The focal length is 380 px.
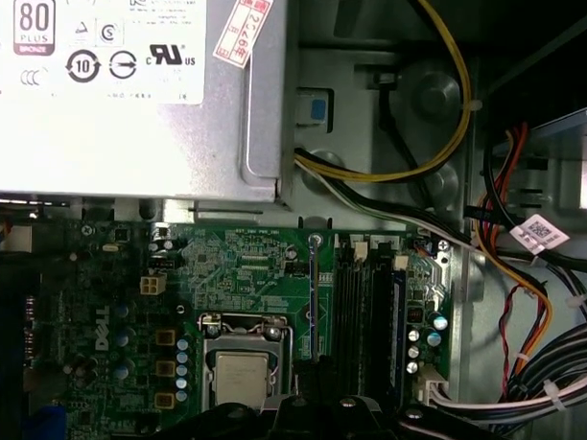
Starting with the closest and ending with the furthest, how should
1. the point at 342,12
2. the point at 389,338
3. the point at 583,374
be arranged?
the point at 583,374 < the point at 342,12 < the point at 389,338

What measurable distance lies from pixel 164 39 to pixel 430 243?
0.179 meters

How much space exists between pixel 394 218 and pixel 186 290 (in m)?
0.126

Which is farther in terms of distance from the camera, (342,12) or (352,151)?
(352,151)

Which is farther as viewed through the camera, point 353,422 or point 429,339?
point 429,339

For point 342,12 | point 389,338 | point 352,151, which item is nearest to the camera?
point 342,12

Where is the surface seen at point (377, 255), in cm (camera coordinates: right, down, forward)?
(4.7, 2.0, 21.2)

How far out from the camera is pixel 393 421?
0.098m

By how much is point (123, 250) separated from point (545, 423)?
276 mm

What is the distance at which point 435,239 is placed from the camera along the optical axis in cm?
21.4

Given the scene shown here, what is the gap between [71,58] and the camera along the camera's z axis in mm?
77

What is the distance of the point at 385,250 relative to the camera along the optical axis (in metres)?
0.210

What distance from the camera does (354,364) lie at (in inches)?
8.41

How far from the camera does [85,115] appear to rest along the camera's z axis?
0.077 m

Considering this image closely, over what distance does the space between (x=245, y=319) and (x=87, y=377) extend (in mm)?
99

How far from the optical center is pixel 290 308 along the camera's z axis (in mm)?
218

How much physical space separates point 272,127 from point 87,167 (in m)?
0.039

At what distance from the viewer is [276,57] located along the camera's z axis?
0.251 ft

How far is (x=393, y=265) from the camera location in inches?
7.93

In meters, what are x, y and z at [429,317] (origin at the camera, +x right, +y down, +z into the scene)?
(0.076, 0.055, 0.212)

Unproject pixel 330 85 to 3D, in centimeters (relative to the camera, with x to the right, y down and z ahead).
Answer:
(2.2, -8.0, 22.8)

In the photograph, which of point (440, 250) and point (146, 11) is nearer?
point (146, 11)
